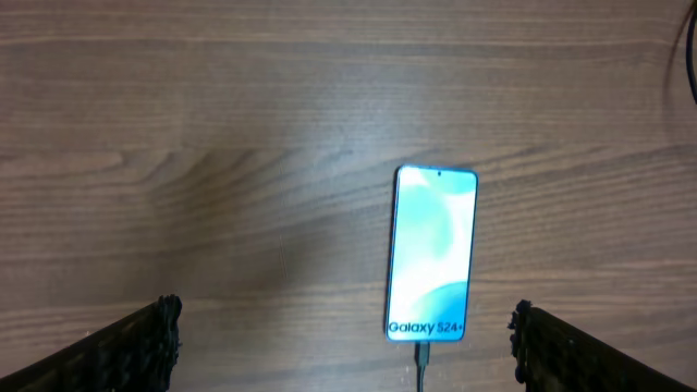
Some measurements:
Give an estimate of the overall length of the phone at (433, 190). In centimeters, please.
~15.7 centimeters
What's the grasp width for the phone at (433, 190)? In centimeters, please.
~7.4 centimeters
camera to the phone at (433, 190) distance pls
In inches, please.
~12.3 inches
